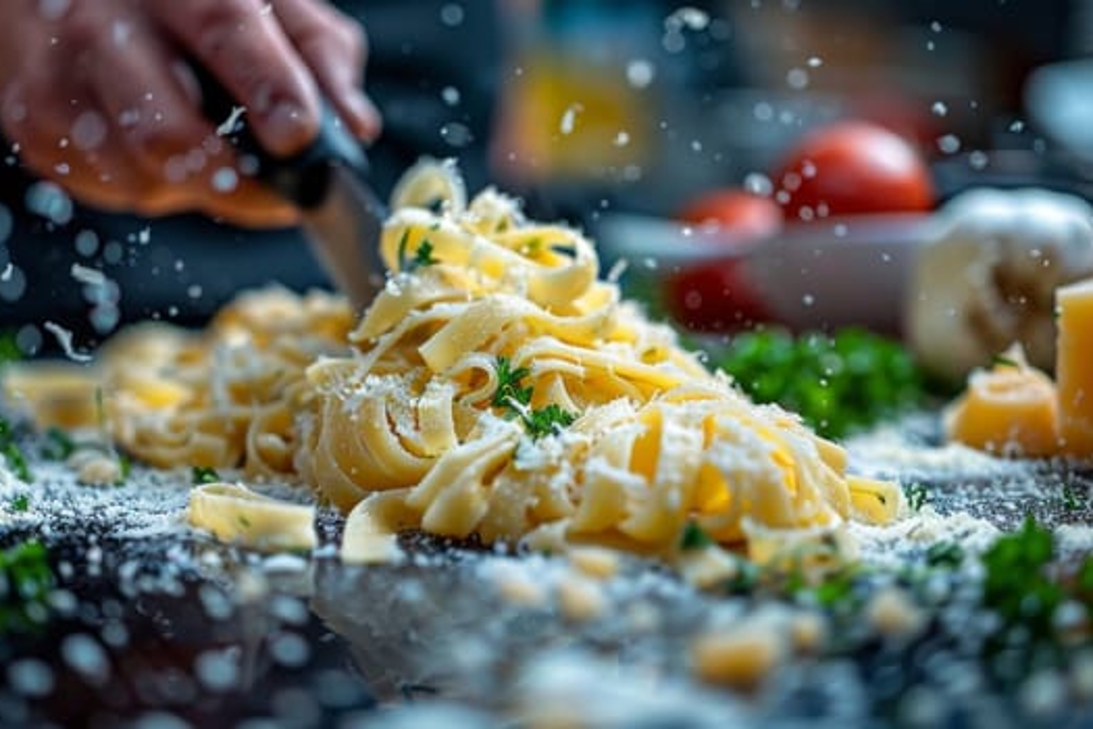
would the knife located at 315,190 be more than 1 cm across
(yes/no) Yes
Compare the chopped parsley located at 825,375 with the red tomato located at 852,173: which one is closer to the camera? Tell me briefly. The chopped parsley.
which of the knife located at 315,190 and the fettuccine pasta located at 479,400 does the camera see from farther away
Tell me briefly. Probably the knife.
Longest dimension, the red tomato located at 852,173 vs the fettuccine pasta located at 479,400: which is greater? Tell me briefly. In real life, the fettuccine pasta.
